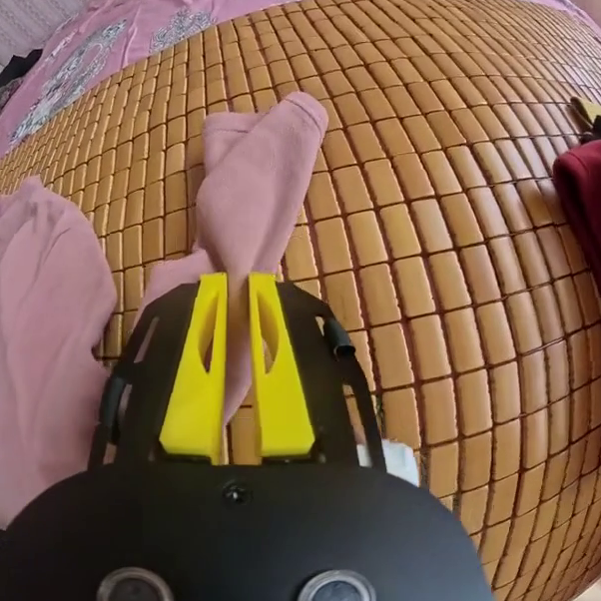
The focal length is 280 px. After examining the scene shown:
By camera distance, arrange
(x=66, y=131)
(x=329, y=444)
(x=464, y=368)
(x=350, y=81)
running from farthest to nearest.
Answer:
(x=66, y=131) > (x=350, y=81) > (x=464, y=368) > (x=329, y=444)

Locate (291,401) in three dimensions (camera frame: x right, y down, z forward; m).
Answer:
(-0.002, 0.026, 0.071)

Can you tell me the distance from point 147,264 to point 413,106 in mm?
264

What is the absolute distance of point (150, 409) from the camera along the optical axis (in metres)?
0.06

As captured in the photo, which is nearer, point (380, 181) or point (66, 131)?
point (380, 181)

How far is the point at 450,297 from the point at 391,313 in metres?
0.04

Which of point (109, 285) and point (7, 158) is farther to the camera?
point (7, 158)

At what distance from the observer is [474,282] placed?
0.17 metres

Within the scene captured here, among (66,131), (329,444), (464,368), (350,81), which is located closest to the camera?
(329,444)

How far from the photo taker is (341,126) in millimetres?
200

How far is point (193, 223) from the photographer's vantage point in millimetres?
201

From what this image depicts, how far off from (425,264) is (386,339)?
5.4 centimetres

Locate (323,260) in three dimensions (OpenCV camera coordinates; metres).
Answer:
(0.016, -0.026, 0.183)

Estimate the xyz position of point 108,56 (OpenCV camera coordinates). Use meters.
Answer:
(-0.332, -0.455, 0.305)

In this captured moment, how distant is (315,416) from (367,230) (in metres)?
0.14

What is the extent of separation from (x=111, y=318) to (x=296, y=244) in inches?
6.53

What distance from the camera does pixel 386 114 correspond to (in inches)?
7.76

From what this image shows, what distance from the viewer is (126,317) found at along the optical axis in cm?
19.8

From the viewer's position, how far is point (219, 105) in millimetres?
221

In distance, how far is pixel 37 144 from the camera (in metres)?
0.29

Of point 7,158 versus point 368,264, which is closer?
point 368,264

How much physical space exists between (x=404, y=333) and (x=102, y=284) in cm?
23.2

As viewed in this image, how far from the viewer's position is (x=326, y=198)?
0.19 metres
